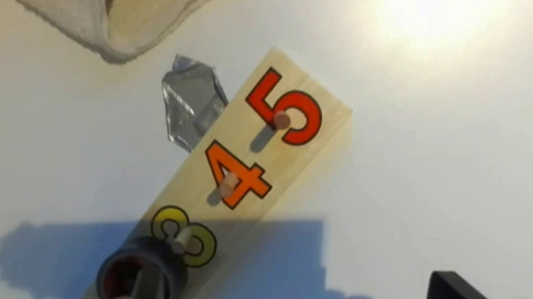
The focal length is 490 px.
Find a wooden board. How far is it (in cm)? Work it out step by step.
Pixel: (277, 90)
Edge pixels: (190, 155), (263, 216)
Apparent size = sqrt((263 - 190)^2 + (216 - 155)^2) = 95 px
Actual size: about 5.3 cm
Distance from the camera = focal length * actual size / apparent size = 490 * 5.3 / 95 = 27.3 cm
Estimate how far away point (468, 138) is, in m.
0.258
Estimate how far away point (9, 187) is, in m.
0.305
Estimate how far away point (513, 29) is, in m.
0.245
